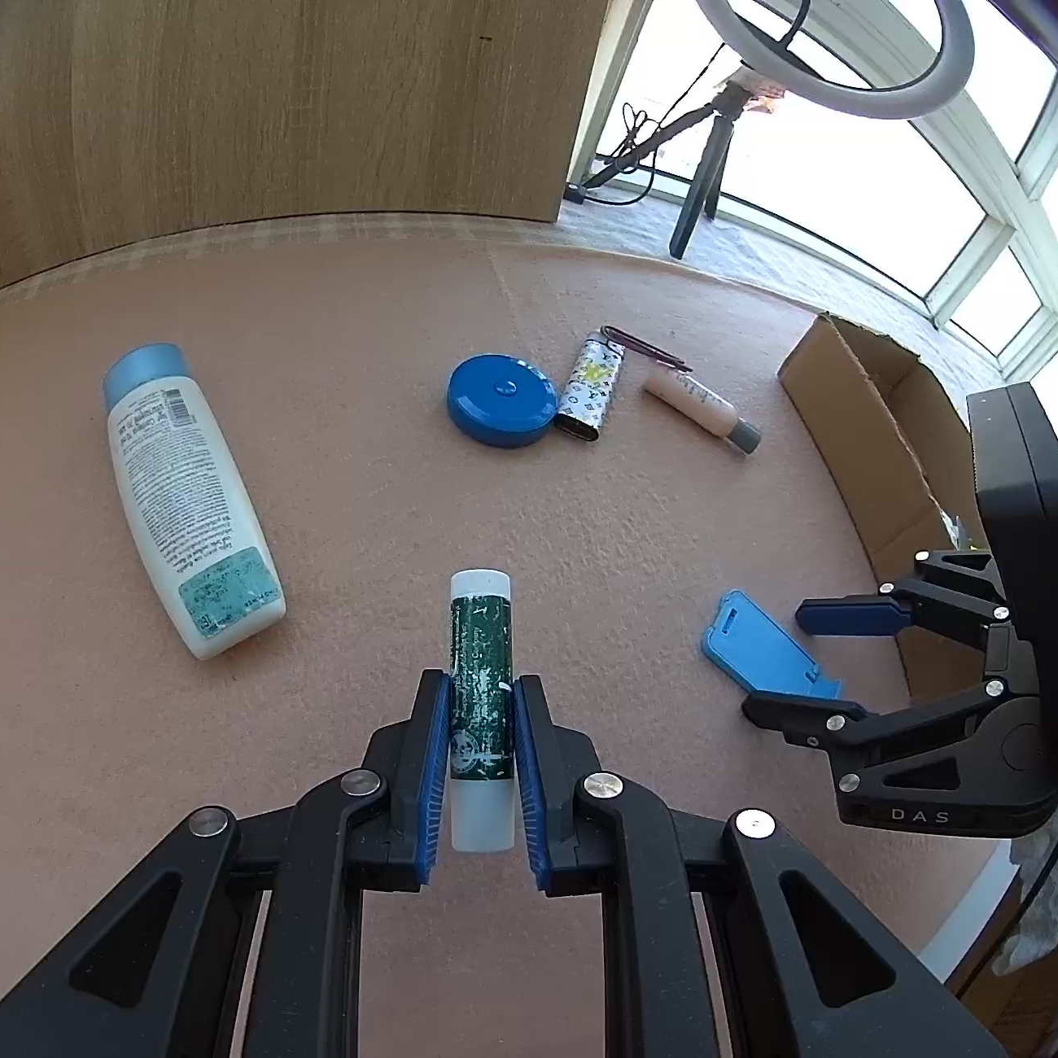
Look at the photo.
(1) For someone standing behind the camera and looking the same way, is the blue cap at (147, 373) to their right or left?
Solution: left
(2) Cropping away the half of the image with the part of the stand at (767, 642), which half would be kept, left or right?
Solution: left
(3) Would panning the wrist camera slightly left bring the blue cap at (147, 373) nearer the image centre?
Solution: yes
